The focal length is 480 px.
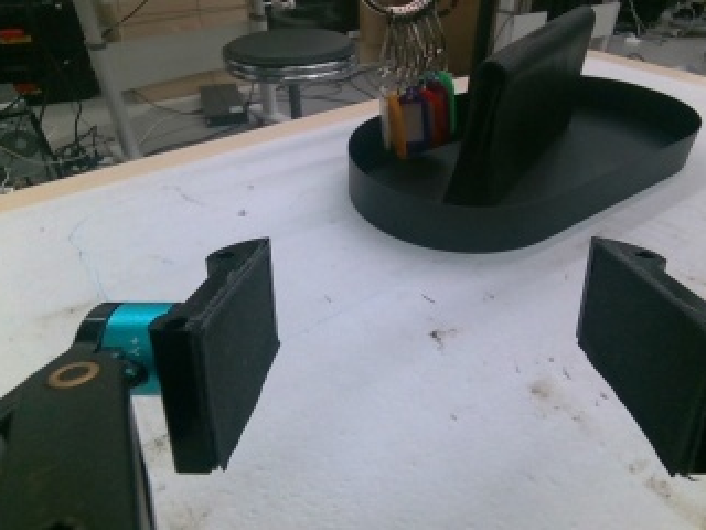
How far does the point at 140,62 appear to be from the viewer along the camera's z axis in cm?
156.7

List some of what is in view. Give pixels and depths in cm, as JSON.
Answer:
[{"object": "black wallet", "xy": [519, 104], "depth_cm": 27.0}]

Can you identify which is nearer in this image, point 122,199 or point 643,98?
point 122,199

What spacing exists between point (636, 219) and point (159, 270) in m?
0.287

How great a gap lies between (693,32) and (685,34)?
0.202 feet

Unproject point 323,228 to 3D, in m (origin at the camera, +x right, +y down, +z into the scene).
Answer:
(-0.018, -0.022, 0.295)

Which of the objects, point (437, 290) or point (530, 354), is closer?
point (530, 354)

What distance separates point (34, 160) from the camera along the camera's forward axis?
4.541ft

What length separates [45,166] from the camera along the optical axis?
1.410 meters

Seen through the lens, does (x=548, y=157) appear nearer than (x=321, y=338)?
No

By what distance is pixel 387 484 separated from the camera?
16.5 cm

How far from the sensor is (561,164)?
0.354 meters

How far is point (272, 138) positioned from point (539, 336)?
28.7 cm

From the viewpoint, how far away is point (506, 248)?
268 millimetres

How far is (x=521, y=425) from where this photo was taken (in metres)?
0.181

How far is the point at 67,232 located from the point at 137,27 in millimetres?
1780

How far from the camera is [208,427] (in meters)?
0.076

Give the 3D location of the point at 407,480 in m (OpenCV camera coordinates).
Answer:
(0.019, 0.075, 0.166)
